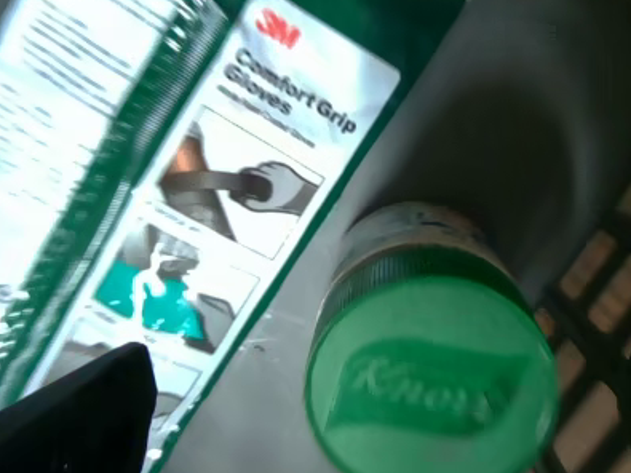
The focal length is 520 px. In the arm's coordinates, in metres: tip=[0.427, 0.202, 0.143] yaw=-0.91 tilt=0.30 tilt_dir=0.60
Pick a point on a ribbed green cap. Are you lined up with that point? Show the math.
Ribbed green cap: pixel (430, 389)
Going straight down, the gripper lands at: (379, 319)
Offset right in the picture ≈ 0.011 m
Offset up in the picture ≈ -0.015 m
Picture right, in the arm's axes = (cos(yaw), sin(yaw)) = (cos(-0.91), sin(-0.91)) = (0.614, -0.790)
Picture up, in the arm's axes = (-sin(yaw), cos(yaw)) = (0.790, 0.614)
Move = offset right × picture right + offset up × picture up = 0.011 × (0.614, -0.790) + (-0.015) × (0.790, 0.614) = (-0.005, -0.018) m
Goal = tip + move = (0.427, 0.202) + (-0.005, -0.018) = (0.422, 0.184) m
Distance to move = √((-0.005)² + (-0.018)²) = 0.019 m
Lined up (within 0.02 m)? 0.019 < 0.02, so yes
